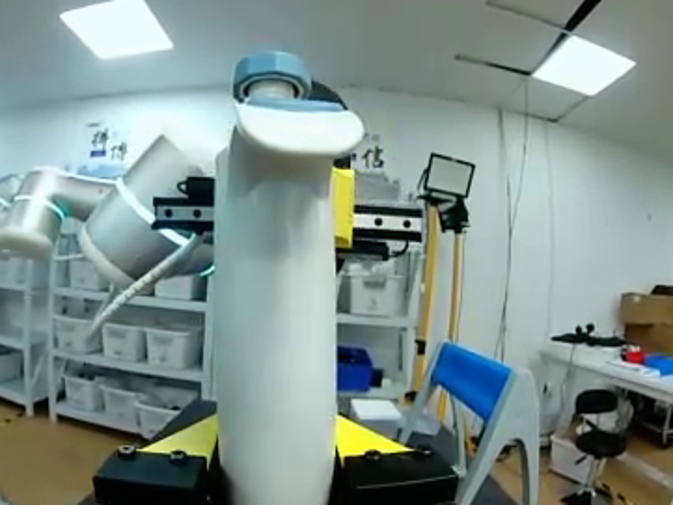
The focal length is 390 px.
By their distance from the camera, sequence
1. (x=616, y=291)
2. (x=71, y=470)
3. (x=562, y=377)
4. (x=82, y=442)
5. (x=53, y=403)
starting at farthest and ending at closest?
1. (x=616, y=291)
2. (x=562, y=377)
3. (x=53, y=403)
4. (x=82, y=442)
5. (x=71, y=470)

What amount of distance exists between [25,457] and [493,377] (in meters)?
2.343

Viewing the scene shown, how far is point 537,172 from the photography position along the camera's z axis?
2911 mm

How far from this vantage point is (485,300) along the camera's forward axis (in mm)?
2766

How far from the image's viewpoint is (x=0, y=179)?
2297mm

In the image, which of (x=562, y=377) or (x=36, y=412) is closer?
(x=36, y=412)

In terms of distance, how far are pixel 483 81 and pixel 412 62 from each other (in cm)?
57.7

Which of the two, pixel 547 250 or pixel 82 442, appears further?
pixel 547 250

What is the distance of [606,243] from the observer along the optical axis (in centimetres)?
289.9

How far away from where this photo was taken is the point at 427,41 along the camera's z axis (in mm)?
2197

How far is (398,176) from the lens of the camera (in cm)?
281.9

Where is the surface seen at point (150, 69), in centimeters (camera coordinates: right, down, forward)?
(-134.2, -140.4, 248.7)

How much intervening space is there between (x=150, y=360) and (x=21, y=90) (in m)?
2.660

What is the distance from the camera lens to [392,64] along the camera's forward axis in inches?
98.45

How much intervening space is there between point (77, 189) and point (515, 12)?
225.5 centimetres

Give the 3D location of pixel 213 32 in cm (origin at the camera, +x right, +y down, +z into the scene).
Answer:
(-72.5, -141.1, 212.9)

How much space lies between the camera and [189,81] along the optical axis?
107.46 inches

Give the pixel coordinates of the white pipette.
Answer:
(274, 286)
